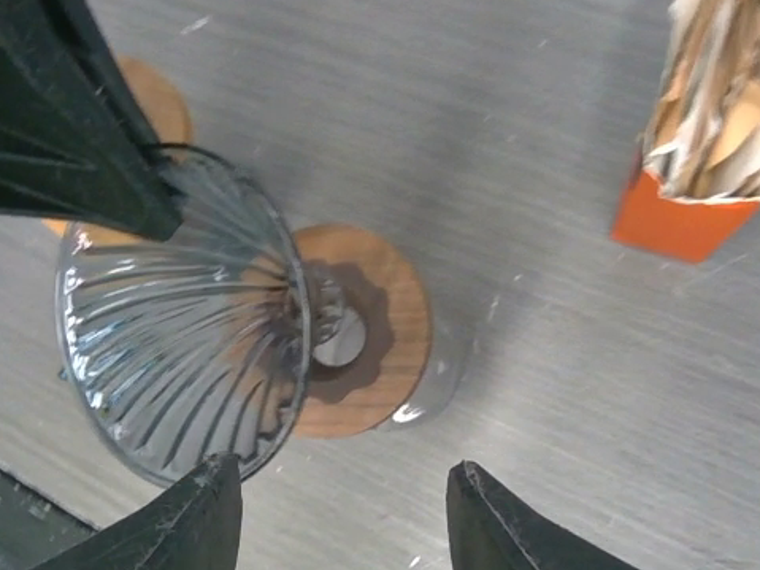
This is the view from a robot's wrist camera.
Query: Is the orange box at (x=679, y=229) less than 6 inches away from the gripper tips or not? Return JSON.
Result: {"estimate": false}
